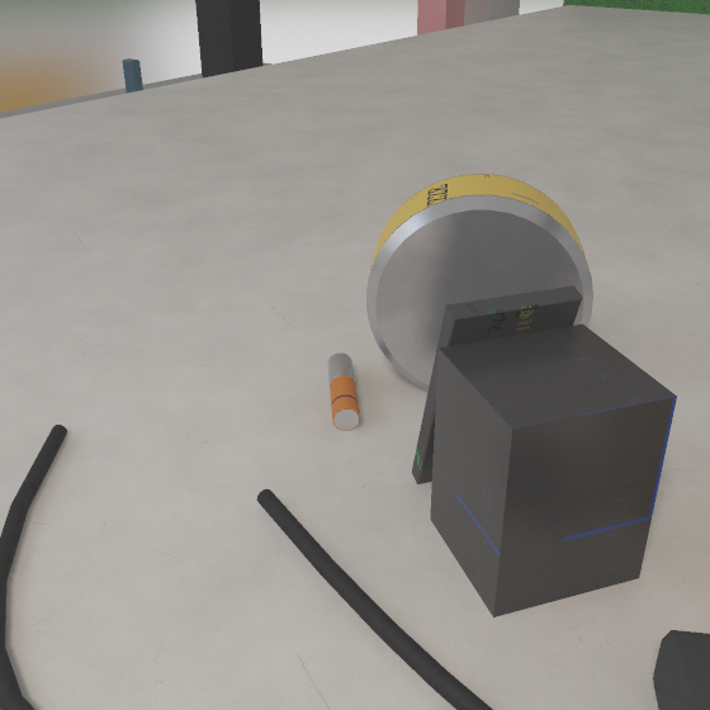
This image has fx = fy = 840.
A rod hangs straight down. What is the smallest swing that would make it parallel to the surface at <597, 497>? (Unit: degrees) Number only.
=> 0
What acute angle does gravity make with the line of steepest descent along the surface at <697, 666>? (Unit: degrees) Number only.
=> 90
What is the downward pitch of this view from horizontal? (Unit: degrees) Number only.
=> 28
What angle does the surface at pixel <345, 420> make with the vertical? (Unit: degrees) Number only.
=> 0
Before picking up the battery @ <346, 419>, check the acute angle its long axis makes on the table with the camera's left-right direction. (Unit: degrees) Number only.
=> 86
